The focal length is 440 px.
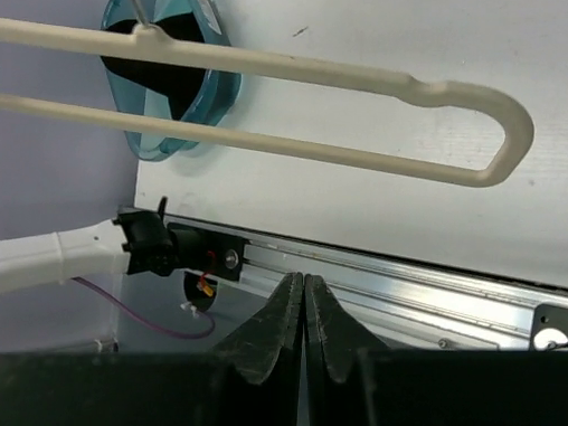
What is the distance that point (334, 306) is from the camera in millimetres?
108

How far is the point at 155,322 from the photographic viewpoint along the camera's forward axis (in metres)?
0.833

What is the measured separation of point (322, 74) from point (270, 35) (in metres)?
0.520

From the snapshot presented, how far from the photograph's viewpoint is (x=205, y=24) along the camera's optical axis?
65.7 centimetres

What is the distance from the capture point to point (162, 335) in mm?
812

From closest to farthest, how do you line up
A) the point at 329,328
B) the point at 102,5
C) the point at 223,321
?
the point at 329,328 → the point at 223,321 → the point at 102,5

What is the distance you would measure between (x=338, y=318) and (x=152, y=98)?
848 millimetres

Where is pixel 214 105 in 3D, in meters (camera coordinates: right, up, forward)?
(-0.104, 0.161, 0.669)

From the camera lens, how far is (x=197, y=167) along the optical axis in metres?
0.769

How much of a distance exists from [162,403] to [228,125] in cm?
70.5

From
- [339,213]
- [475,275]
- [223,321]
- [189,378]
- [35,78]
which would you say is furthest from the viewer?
[35,78]

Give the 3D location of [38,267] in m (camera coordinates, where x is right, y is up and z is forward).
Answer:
(-0.301, -0.067, 0.549)

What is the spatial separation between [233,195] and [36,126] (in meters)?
0.401

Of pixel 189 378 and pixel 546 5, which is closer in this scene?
pixel 189 378

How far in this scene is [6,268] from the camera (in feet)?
1.726

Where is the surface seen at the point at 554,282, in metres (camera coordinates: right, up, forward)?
(0.249, -0.064, 0.390)

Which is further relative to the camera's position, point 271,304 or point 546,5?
point 546,5

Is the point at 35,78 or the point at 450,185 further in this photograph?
the point at 35,78

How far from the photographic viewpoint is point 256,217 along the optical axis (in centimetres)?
66.2

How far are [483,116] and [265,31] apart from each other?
369 mm

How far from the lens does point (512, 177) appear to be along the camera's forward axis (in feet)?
1.380

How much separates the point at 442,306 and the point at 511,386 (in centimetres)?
46.6

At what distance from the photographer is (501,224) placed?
42.5cm
